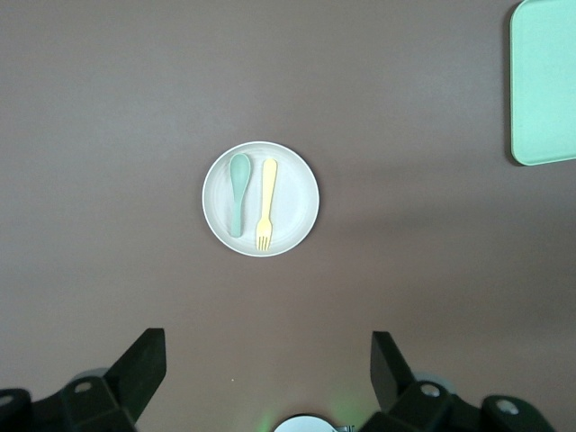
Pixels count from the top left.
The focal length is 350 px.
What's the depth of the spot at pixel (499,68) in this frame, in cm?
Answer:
57.1 centimetres
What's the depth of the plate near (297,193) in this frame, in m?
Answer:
0.600 metres
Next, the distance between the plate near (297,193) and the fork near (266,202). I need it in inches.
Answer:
2.2 inches
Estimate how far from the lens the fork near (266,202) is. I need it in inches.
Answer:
23.6 inches
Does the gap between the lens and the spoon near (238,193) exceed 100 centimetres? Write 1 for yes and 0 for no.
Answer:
0
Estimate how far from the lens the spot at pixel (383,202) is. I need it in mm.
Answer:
610 millimetres
